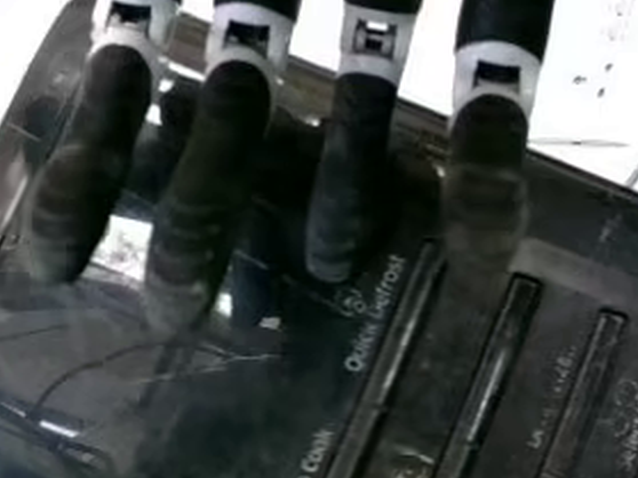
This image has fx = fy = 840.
Q: Please tell me the depth of point [396, 460] as seen from the camera.
A: The depth is 150 mm.
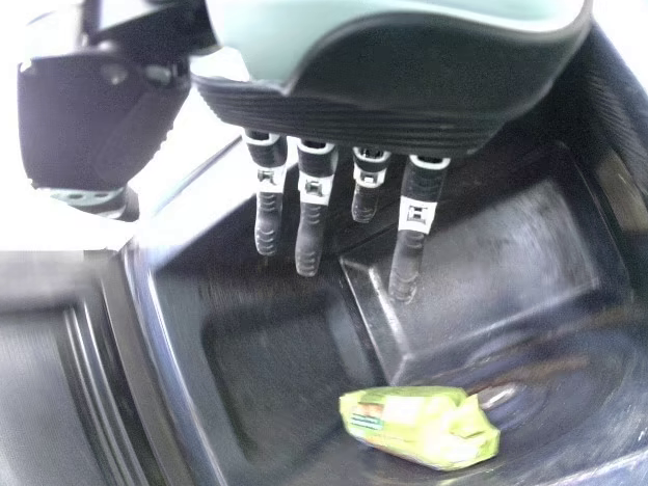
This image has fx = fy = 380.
Q: Please tell me the depth of point [43, 357] as seen from the camera.
A: The depth is 196 mm.
